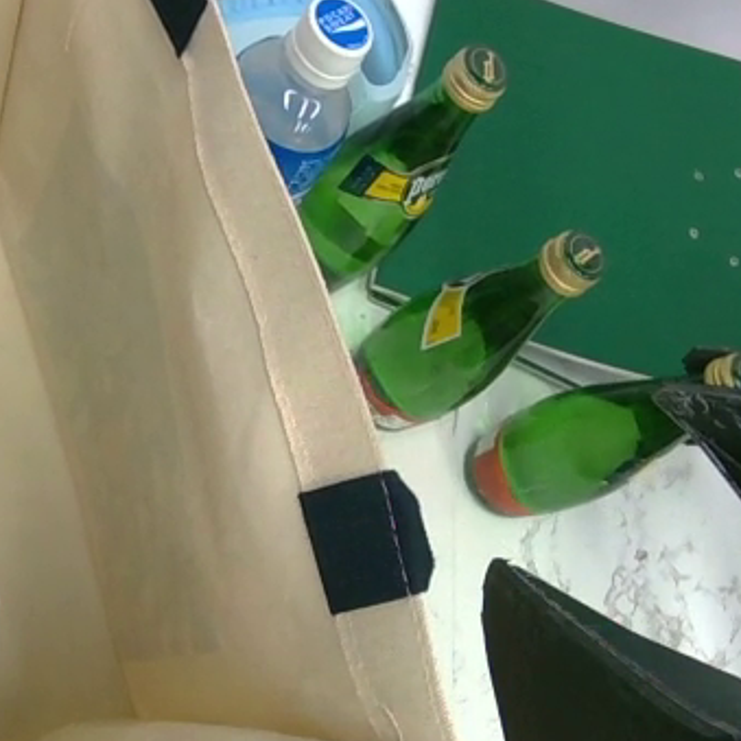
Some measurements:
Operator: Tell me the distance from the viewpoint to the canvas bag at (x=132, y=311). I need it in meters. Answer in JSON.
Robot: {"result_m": 0.36}
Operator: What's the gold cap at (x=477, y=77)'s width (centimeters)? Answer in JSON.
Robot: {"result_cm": 3}
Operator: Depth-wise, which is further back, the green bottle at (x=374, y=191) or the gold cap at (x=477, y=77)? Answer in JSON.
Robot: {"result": "green bottle"}
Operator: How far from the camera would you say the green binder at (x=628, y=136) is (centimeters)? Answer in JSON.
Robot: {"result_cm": 64}
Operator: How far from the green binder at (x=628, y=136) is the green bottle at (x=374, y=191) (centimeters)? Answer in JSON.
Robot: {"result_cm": 30}
